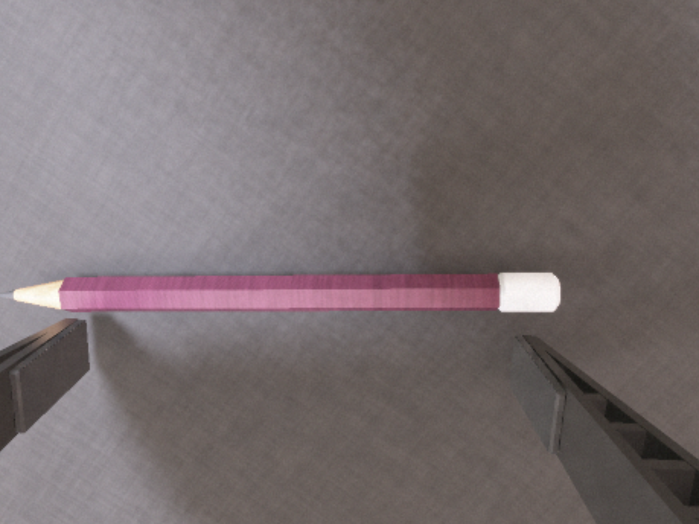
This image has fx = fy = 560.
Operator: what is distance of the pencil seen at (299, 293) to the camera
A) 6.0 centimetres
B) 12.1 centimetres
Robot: B
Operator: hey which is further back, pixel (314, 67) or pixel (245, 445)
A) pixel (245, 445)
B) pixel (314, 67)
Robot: A
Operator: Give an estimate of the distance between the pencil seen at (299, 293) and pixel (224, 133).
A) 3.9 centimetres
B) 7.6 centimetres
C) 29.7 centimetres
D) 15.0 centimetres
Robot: A
